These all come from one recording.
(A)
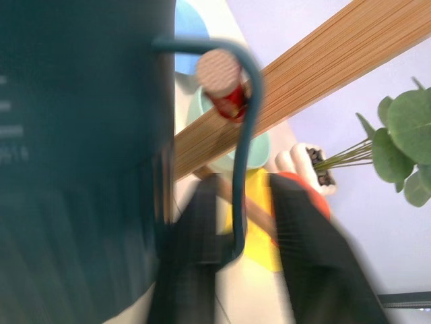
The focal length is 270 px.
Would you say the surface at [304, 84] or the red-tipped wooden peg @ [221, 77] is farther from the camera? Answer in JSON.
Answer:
{"result": "surface at [304, 84]"}
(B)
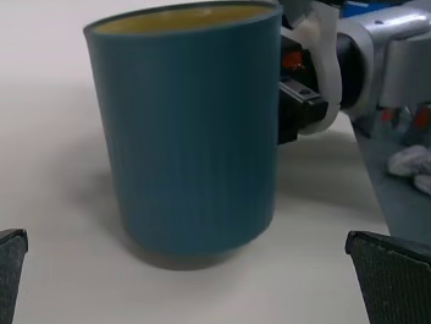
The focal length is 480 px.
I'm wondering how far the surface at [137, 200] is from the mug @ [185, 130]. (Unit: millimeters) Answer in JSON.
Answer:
{"result_mm": 41}
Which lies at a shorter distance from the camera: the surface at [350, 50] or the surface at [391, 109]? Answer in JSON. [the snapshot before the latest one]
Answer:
{"result": "surface at [350, 50]"}
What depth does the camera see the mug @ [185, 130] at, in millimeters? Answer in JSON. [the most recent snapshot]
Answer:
{"result_mm": 185}
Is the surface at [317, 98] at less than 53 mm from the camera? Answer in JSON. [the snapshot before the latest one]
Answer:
{"result": false}
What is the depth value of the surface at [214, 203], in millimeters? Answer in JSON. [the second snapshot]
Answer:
{"result_mm": 199}
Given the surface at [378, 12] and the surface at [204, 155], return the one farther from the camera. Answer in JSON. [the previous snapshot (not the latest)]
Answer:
{"result": "surface at [204, 155]"}
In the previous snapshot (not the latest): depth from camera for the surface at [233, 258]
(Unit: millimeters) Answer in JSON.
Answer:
{"result_mm": 98}
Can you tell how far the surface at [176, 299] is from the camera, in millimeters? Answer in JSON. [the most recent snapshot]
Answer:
{"result_mm": 201}
